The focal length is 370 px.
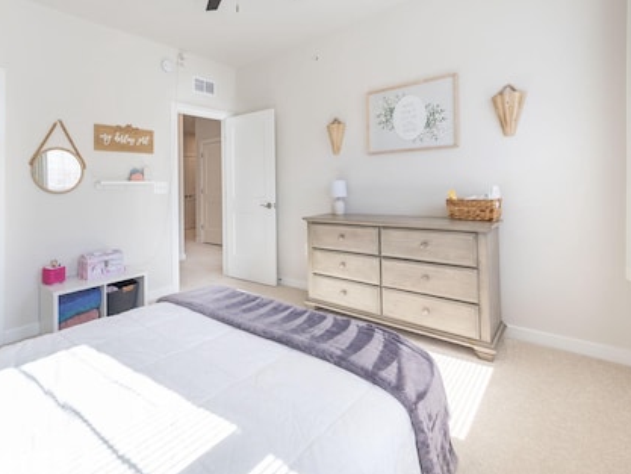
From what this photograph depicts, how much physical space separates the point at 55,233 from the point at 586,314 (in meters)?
4.13

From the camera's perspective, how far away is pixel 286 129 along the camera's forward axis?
4.29 meters

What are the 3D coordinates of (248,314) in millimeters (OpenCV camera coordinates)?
(-331, 369, 1703)

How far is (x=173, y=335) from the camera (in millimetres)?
1442

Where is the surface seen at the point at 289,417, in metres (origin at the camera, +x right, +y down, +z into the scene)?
(-0.08, 0.48, 0.97)

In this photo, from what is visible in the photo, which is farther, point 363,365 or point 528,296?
point 528,296

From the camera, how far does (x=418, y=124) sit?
11.2 feet

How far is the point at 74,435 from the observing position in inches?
31.6

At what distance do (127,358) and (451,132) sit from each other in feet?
9.76

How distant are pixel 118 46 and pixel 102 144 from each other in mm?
972

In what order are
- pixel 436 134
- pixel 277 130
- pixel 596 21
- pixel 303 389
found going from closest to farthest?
pixel 303 389 < pixel 596 21 < pixel 436 134 < pixel 277 130

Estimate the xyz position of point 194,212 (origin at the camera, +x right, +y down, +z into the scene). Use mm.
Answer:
(-2768, -532, 7886)

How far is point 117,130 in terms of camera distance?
10.7ft

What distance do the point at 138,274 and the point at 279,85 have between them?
2651mm

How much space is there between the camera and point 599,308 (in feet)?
9.33

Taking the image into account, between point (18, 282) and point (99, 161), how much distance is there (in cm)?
128

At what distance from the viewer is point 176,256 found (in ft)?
12.8

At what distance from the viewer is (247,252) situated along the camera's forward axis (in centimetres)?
458

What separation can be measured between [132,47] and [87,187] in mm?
1463

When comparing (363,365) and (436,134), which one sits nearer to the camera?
(363,365)

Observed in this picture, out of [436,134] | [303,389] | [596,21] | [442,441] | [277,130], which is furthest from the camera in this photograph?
[277,130]

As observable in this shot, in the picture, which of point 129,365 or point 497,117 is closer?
point 129,365

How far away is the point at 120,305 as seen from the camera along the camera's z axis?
3.06m
